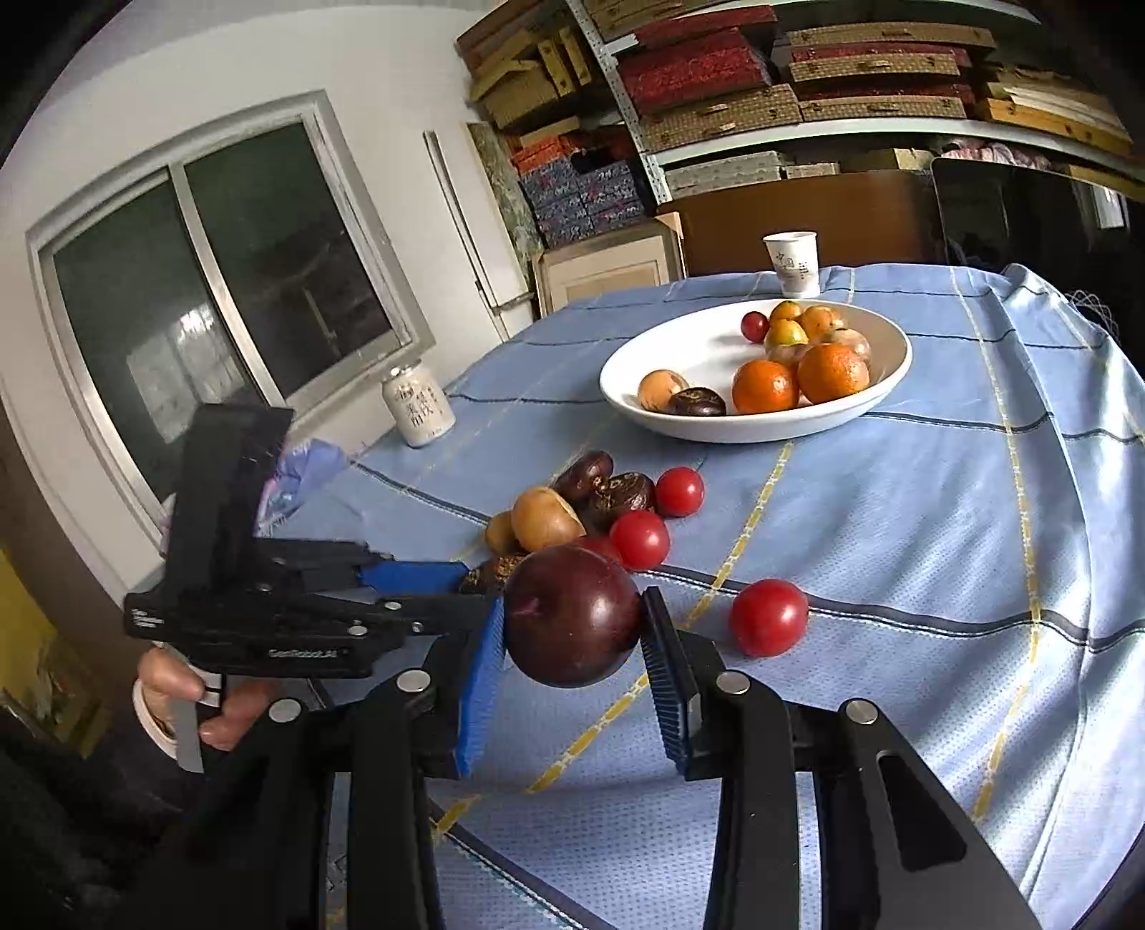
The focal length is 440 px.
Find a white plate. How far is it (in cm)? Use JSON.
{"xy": [705, 347], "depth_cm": 41.1}
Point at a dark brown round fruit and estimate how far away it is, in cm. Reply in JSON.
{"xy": [570, 601], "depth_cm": 10.7}
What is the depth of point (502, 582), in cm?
21.9
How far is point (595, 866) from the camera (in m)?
0.10
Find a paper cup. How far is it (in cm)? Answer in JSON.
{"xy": [793, 253], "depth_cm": 44.9}
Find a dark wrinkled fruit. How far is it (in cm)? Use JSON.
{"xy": [698, 401], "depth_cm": 27.8}
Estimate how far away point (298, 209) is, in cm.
106.1
